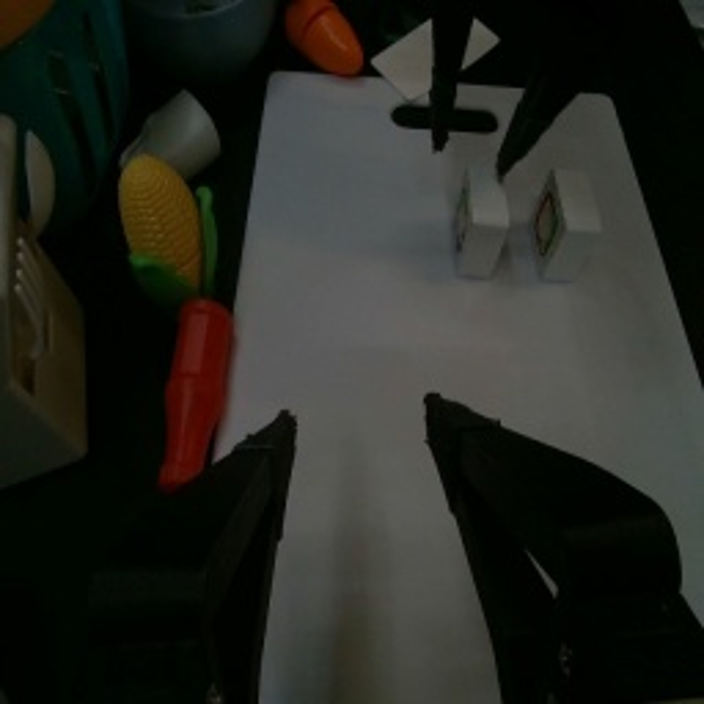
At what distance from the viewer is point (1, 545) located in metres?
0.207

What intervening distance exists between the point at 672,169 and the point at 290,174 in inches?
10.81

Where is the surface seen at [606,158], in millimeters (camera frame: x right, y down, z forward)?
(181, -106, 306)

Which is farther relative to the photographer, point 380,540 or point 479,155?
point 479,155

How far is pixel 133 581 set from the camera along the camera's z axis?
6.1 cm

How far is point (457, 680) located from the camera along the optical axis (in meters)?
0.184

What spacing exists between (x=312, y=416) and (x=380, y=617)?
8.2 cm

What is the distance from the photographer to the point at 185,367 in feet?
0.692

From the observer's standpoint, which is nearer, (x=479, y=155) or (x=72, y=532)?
(x=72, y=532)

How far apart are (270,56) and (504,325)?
23.8 cm

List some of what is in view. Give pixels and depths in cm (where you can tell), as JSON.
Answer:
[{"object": "blocks", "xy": [482, 226]}, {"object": "carrot", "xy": [193, 386], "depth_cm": 20.9}]

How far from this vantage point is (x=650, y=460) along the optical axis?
0.739 feet

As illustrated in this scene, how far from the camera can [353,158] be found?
300 millimetres

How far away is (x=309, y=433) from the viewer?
0.228 meters

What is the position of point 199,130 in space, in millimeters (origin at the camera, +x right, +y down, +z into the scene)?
(-101, -111, 281)

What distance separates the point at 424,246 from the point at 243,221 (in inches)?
4.63

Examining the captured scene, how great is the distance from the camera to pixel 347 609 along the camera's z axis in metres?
0.196
